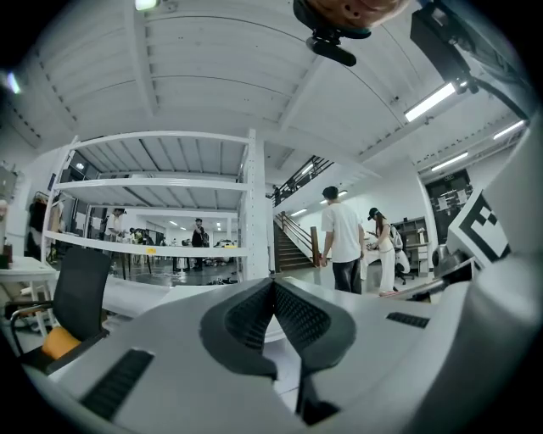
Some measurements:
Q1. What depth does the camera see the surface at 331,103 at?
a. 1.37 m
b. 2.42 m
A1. a

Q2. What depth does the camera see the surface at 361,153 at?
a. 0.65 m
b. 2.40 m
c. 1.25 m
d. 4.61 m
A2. b

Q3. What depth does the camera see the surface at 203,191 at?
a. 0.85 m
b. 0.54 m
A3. a

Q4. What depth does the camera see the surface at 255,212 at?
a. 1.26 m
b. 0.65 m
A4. a

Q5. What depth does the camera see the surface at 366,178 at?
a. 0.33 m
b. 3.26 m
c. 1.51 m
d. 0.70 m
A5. b

